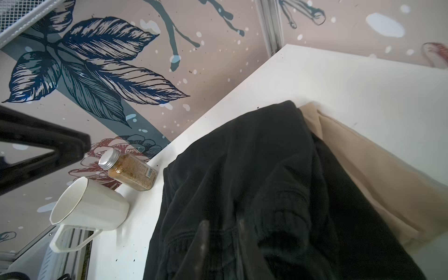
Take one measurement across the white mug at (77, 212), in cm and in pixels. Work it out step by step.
Actual size: about 10.5 cm
Opposite edges: (61, 195), (98, 234)
Apparent size = sqrt((98 - 61)^2 + (234 - 195)^2) = 54 px
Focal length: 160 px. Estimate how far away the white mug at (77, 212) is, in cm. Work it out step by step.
Distance from the camera = focal length * actual size / apparent size = 160 * 10.5 / 54 = 31.1 cm
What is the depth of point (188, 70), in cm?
45.2
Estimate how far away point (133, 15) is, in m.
0.345
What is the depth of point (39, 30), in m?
0.296
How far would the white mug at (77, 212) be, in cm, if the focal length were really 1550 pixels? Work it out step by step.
Distance from the camera = focal length * actual size / apparent size = 1550 * 10.5 / 54 = 301.4 cm
